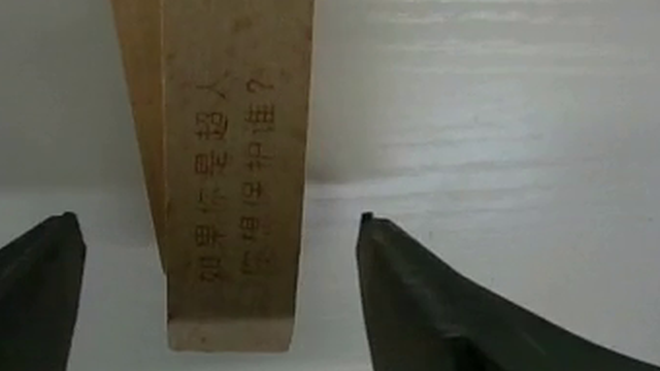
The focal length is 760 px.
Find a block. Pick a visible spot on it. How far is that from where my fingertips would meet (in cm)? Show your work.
Where the fingertips would meet: at (215, 234), depth ≈ 14.9 cm
Block: at (235, 10), depth ≈ 12.2 cm
Forward = object depth - fingertip depth = 12.2 - 14.9 = -2.7 cm
Right of the fingertips ≈ 0.4 cm
Down from the fingertips ≈ -3.9 cm
Distance = sqrt(forward^2 + right^2 + down^2) = sqrt((-2.7)^2 + 0.4^2 + (-3.9)^2) = 4.8 cm
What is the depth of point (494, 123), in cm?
16.1
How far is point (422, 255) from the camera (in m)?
0.12
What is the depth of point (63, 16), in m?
0.15
